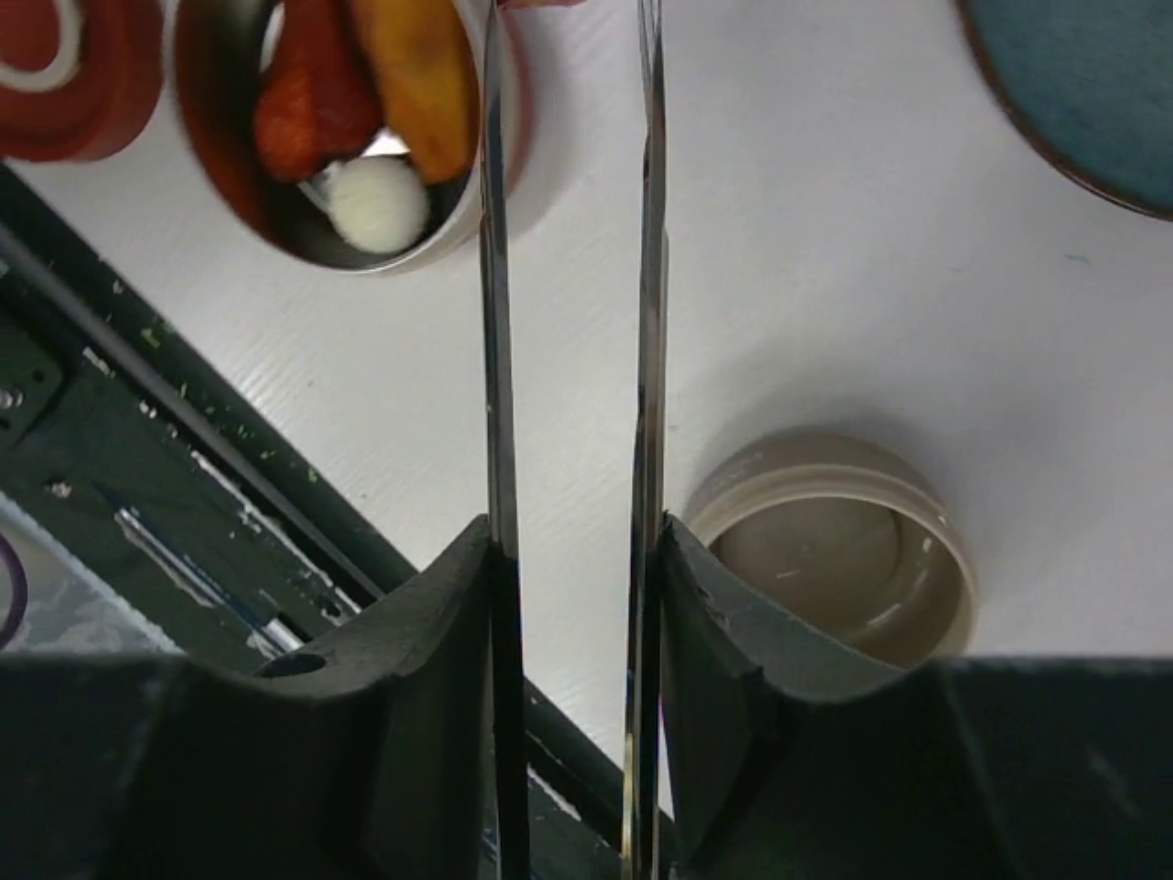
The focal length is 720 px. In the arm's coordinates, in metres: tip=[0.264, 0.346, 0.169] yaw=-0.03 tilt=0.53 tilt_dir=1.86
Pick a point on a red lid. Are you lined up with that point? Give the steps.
Red lid: at (87, 105)
Where the gripper would land: (647, 342)
Gap right in the image ~ -0.223 m
Gap up in the image ~ 0.088 m
Image right, in the arm's axes = (cos(yaw), sin(yaw)) = (cos(-0.03), sin(-0.03)) = (1.000, -0.030)
Image up, in the arm's axes = (-sin(yaw), cos(yaw)) = (0.030, 1.000)
Move = gap right * image right + gap up * image up = -0.223 * (1.000, -0.030) + 0.088 * (0.030, 1.000) = (-0.220, 0.095) m
New position = tip + move = (0.264, 0.346) + (-0.220, 0.095) = (0.044, 0.441) m
Distance to move = sqrt((-0.220)**2 + 0.095**2) = 0.240 m
Lined up (within 0.02 m)? 0.240 >= 0.02, so no
